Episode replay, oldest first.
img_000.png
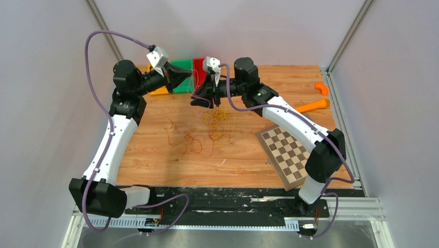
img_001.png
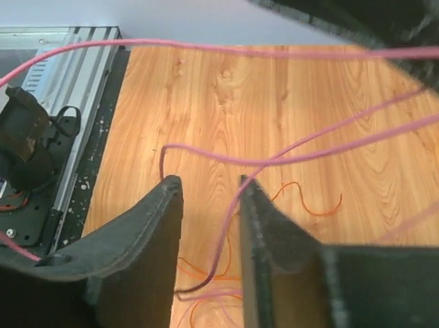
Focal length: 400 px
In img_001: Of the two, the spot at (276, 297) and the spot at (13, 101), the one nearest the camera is the spot at (276, 297).
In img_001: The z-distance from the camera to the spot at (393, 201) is 19.6 inches.
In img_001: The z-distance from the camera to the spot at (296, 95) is 23.5 inches.
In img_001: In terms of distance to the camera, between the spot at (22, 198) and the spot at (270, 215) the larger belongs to the spot at (22, 198).
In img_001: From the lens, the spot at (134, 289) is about 3.0 inches away.
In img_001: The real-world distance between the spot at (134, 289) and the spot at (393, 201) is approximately 19.0 inches.
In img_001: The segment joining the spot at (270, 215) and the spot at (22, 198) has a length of 19.7 inches.
